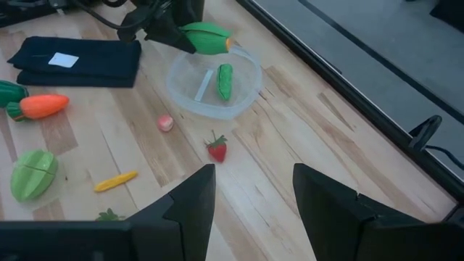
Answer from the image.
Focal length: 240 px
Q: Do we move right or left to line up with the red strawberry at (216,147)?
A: Left
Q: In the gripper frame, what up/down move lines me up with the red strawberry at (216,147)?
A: Down 0.11 m
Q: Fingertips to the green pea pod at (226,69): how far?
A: Approx. 0.39 m
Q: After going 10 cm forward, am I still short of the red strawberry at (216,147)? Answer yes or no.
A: Yes
